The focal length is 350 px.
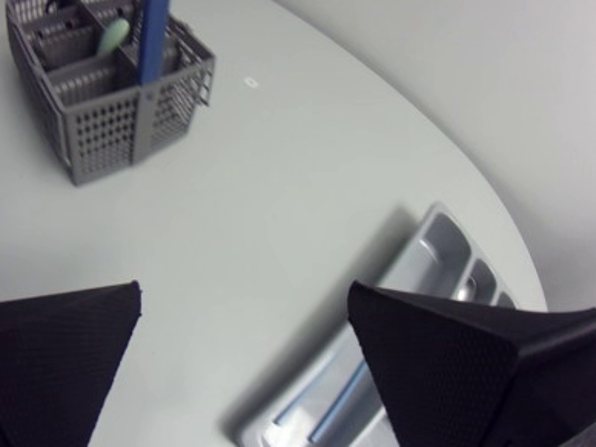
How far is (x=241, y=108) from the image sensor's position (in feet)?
1.416

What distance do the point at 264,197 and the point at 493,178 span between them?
53.6cm

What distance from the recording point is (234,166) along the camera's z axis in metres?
0.385

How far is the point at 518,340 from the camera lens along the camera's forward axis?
4.8 cm

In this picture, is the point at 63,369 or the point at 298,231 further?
the point at 298,231

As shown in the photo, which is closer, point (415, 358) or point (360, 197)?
point (415, 358)

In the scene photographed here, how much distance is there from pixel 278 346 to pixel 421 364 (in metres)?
0.262

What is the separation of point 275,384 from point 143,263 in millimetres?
165

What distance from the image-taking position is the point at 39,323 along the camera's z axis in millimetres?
50

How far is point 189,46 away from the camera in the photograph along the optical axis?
11.45 inches

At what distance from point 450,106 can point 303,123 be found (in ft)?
1.111

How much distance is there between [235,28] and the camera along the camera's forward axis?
1.682 feet

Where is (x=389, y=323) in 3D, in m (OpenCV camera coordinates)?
(0.025, 0.026, 0.088)

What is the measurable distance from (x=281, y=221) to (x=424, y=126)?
0.387 metres

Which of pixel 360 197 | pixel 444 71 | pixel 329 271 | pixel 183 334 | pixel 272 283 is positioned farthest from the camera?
pixel 444 71

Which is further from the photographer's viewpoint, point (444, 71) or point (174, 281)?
point (444, 71)

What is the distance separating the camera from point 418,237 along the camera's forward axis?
0.381m

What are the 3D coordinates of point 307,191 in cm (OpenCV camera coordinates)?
(1.2, -3.8, 41.5)

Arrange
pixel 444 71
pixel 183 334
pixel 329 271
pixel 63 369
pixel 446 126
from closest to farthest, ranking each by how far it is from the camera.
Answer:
1. pixel 63 369
2. pixel 183 334
3. pixel 329 271
4. pixel 444 71
5. pixel 446 126

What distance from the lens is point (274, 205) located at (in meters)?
0.386

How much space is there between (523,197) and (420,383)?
73.5 centimetres

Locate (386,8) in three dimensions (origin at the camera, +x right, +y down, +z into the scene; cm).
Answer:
(17.6, -38.7, 54.0)

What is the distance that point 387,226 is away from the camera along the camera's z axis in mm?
447
